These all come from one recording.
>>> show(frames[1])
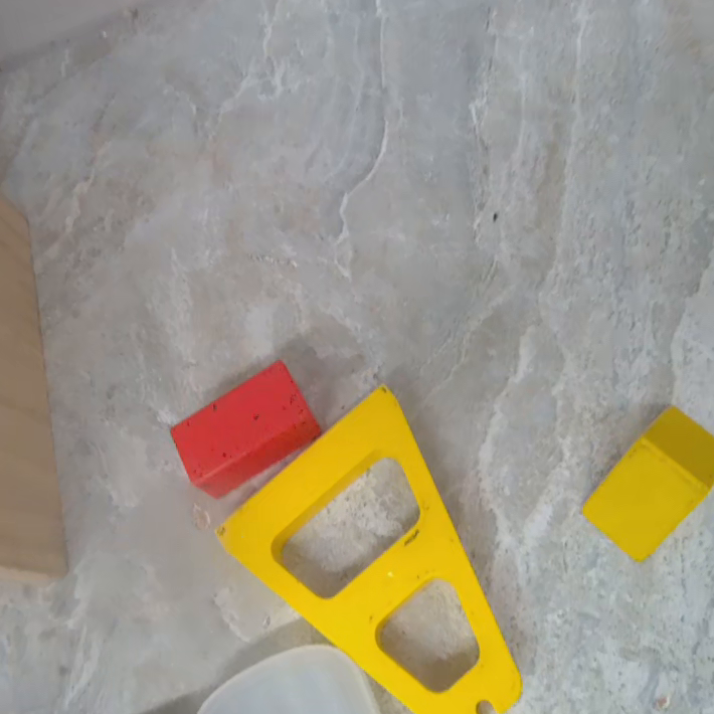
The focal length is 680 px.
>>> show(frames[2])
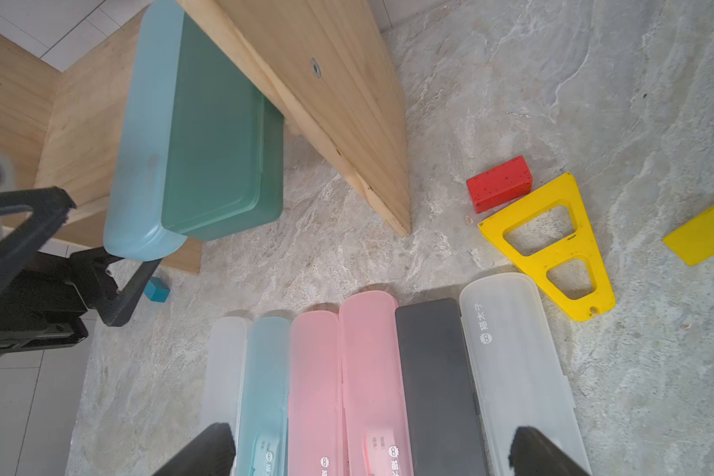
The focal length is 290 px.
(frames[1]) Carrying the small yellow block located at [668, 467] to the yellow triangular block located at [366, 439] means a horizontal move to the left in the frame.
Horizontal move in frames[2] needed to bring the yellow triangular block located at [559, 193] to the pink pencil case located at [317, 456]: left.
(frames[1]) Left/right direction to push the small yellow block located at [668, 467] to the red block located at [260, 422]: left.
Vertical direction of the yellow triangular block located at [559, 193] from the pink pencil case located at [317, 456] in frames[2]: up
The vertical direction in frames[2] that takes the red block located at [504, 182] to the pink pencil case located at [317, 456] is down.
